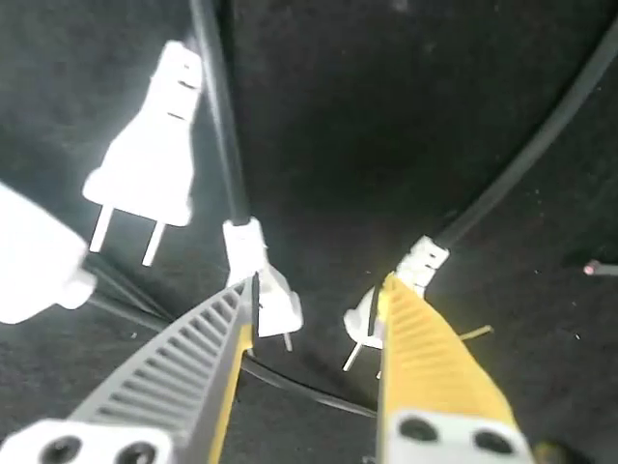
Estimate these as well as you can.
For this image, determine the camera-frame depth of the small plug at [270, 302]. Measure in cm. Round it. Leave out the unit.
12

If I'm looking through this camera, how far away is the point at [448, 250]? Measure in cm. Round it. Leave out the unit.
13

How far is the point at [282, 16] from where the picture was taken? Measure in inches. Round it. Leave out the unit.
3

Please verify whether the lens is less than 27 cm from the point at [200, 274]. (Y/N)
Y

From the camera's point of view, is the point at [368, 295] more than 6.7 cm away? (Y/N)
Y

